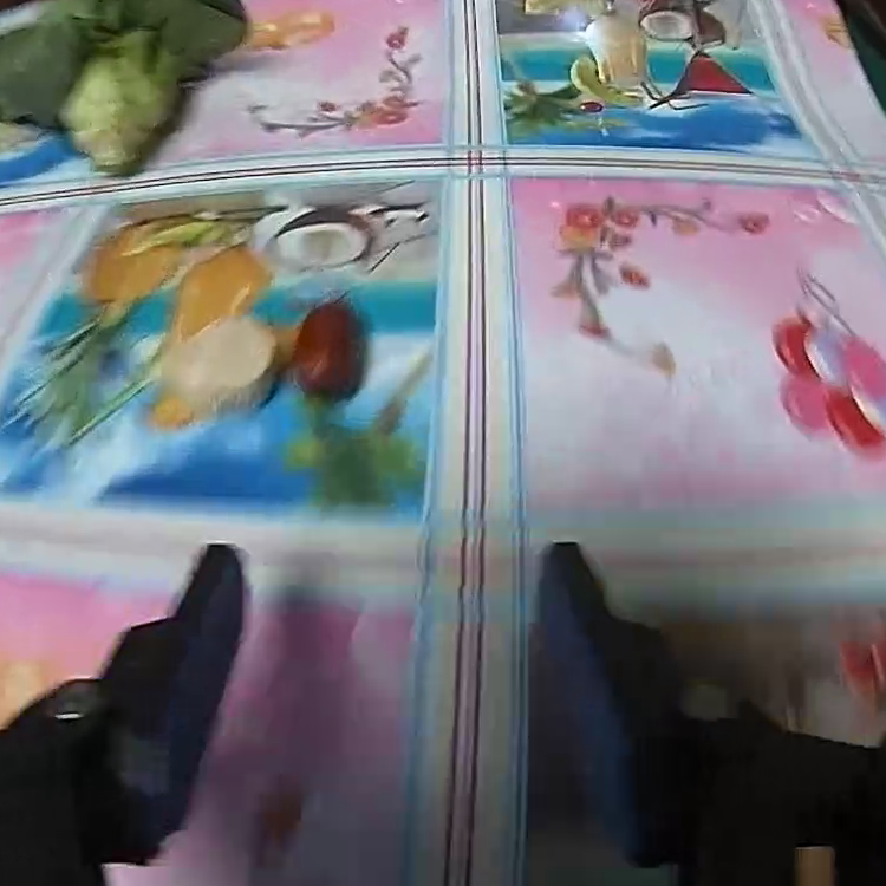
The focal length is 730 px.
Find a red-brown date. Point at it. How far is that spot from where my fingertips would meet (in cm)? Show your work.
Where the fingertips would meet: at (393, 581), depth: about 12.9 cm
Red-brown date: at (329, 347), depth: about 17.0 cm
Ahead = object depth - fingertip depth = 17.0 - 12.9 = 4.1 cm
Right of the fingertips: about -1.5 cm
Down from the fingertips: about -4.4 cm
Straight-line distance = sqrt(ahead^2 + right^2 + down^2) = sqrt(4.1^2 + (-1.5)^2 + (-4.4)^2) = 6.2 cm
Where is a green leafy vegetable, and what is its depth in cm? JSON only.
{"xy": [113, 64], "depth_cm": 24.4}
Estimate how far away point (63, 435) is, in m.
0.175
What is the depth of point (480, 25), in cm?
28.8
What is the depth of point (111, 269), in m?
0.218
